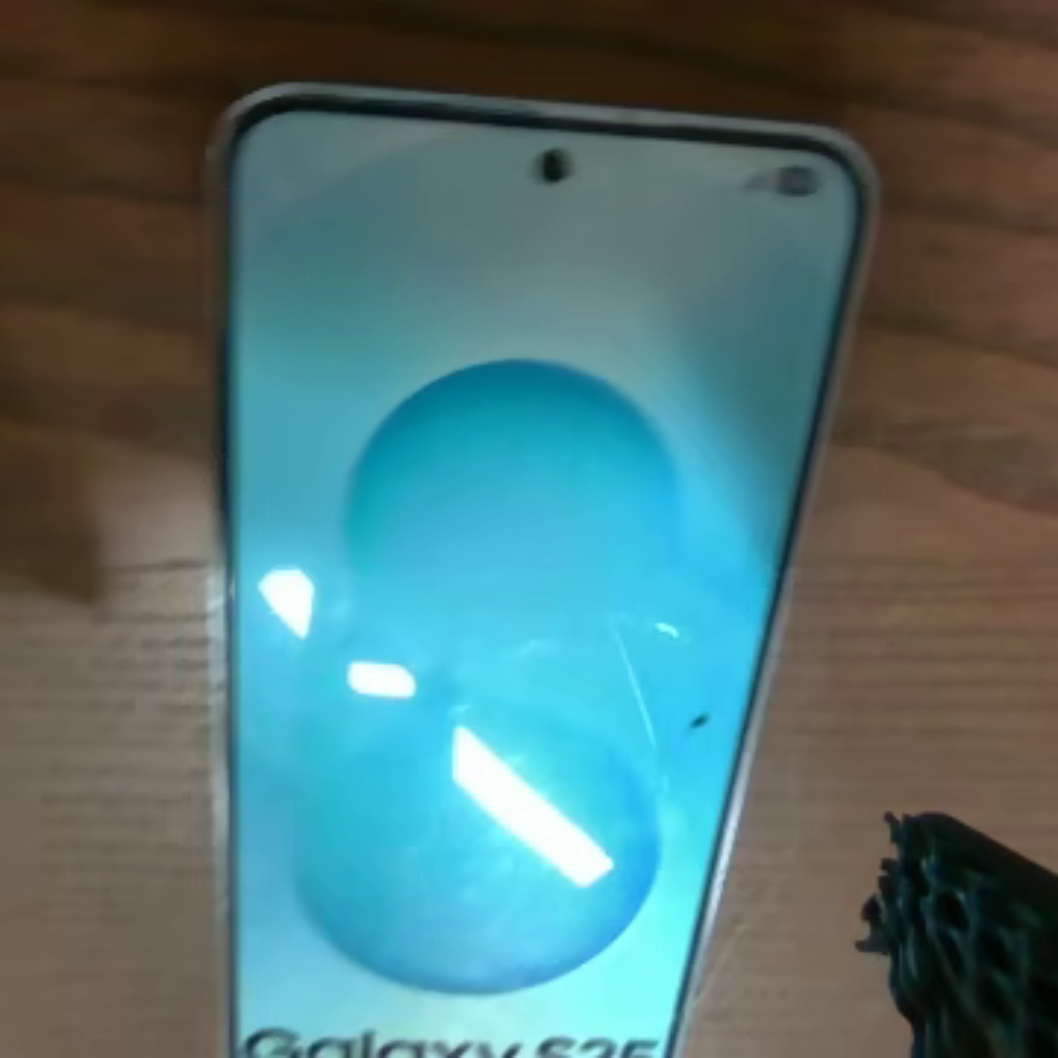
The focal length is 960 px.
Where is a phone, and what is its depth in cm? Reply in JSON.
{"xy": [539, 280], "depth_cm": 10.2}
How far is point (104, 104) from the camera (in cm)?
10.1
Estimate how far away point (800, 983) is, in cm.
15.5
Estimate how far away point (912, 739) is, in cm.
13.8
